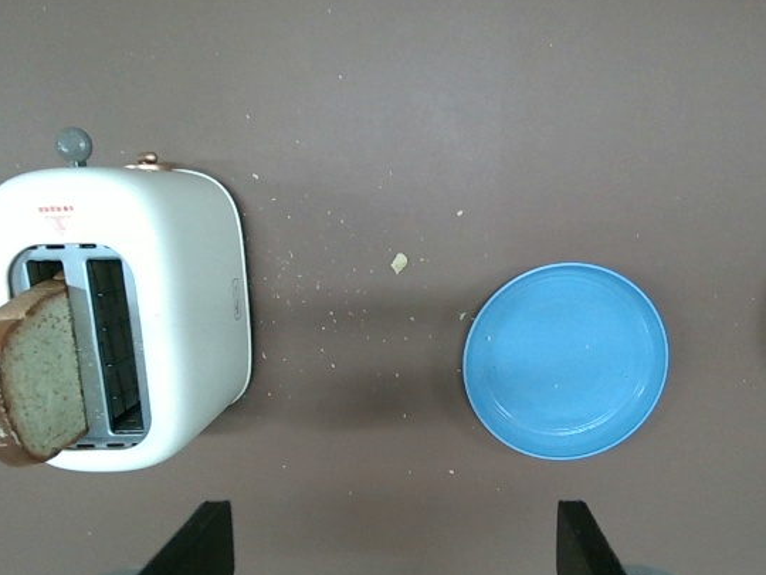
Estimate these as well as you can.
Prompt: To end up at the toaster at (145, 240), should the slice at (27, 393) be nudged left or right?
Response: right

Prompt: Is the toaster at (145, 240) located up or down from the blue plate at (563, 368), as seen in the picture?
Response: up

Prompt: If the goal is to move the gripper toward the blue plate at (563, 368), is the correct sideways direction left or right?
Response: right

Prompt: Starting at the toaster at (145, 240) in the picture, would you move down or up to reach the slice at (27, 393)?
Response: down

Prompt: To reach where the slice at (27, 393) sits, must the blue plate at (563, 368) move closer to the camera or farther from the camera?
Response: closer

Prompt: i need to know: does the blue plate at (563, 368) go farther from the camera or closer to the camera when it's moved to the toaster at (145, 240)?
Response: closer

